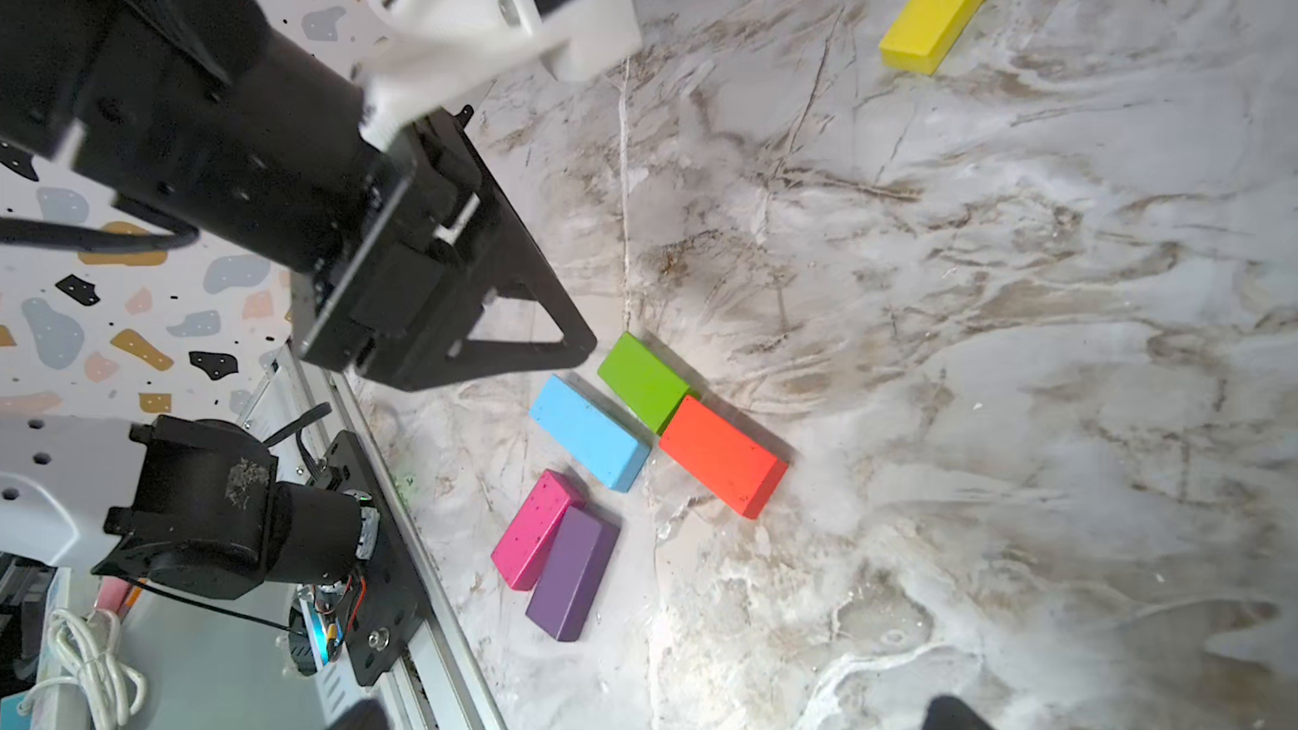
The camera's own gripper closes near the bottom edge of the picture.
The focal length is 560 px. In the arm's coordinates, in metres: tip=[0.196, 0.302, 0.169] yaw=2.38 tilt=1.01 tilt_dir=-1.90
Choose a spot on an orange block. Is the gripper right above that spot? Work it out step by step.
Orange block: at (706, 444)
Where the gripper would land: (885, 702)
Error right in the picture ≈ -0.063 m
Error up in the picture ≈ 0.103 m
Picture right, in the arm's axes = (cos(yaw), sin(yaw)) = (cos(2.38), sin(2.38)) = (-0.724, 0.690)
Picture up, in the arm's axes = (-sin(yaw), cos(yaw)) = (-0.690, -0.724)
Move = error right × picture right + error up × picture up = -0.063 × (-0.724, 0.690) + 0.103 × (-0.690, -0.724) = (-0.025, -0.118) m
Target = tip + move = (0.196, 0.302) + (-0.025, -0.118) = (0.171, 0.184) m
Distance to move = √((-0.025)² + (-0.118)²) = 0.121 m
Lined up (within 0.02 m)? 0.121 ≥ 0.02, so no
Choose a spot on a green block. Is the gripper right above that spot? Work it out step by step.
Green block: at (634, 372)
Where the gripper would land: (885, 702)
Error right in the picture ≈ -0.106 m
Error up in the picture ≈ 0.150 m
Picture right, in the arm's axes = (cos(yaw), sin(yaw)) = (cos(2.38), sin(2.38)) = (-0.724, 0.690)
Picture up, in the arm's axes = (-sin(yaw), cos(yaw)) = (-0.690, -0.724)
Move = error right × picture right + error up × picture up = -0.106 × (-0.724, 0.690) + 0.150 × (-0.690, -0.724) = (-0.027, -0.182) m
Target = tip + move = (0.196, 0.302) + (-0.027, -0.182) = (0.169, 0.120) m
Distance to move = √((-0.027)² + (-0.182)²) = 0.184 m
Lined up (within 0.02 m)? 0.184 ≥ 0.02, so no
